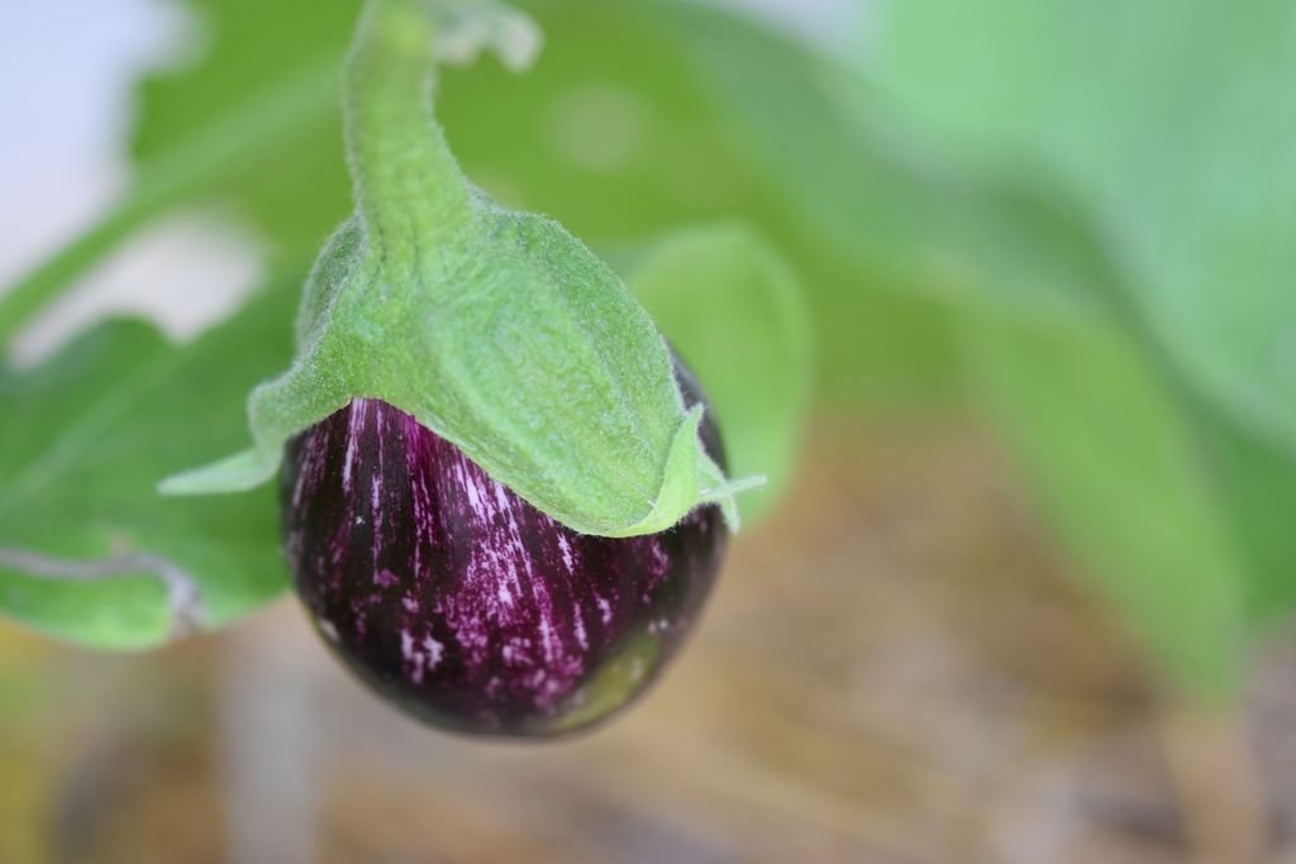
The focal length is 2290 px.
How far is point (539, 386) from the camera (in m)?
0.260
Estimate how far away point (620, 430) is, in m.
0.262
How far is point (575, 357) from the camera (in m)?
0.260
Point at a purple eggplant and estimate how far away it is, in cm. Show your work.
Pixel: (480, 580)
Edges: (281, 505), (673, 649)
Size in pixels = sqrt((673 - 281)^2 + (649 - 505)^2) = 418 px
Actual size ≈ 5.0 cm
Distance = focal length * actual size / size in pixels = 2290 * 5.0 / 418 = 27.4 cm
